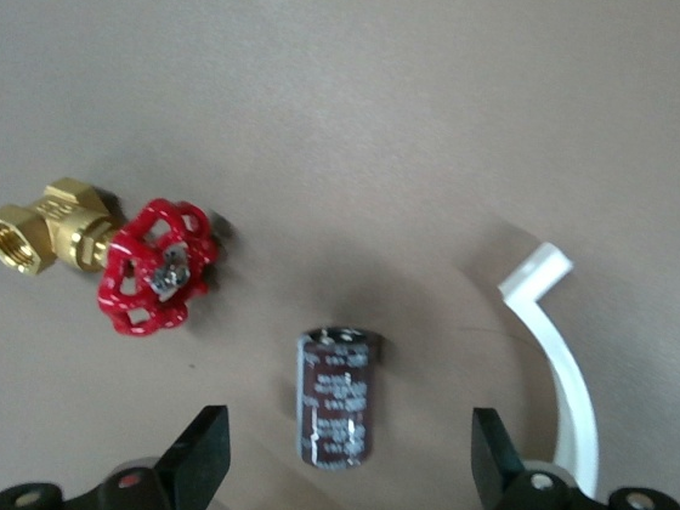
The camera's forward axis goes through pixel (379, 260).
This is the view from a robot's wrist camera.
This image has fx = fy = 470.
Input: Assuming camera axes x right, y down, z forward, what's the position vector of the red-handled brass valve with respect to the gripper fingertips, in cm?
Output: -6.4, -6.0, -1.1
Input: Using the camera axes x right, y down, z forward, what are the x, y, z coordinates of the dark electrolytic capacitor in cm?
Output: -1.5, 4.9, 16.8
